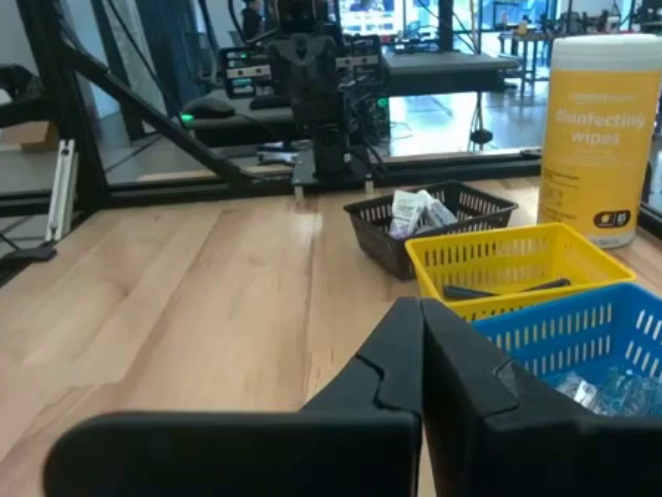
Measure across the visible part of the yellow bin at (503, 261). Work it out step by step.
True size ≈ 15.7 cm
Opposite edges: (419, 282), (615, 260)
Size in the image = sqrt((615 - 419)^2 + (282 - 260)^2) = 197 px
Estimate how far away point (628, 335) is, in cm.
34.1
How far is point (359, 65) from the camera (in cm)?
58.1
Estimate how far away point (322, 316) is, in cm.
42.6
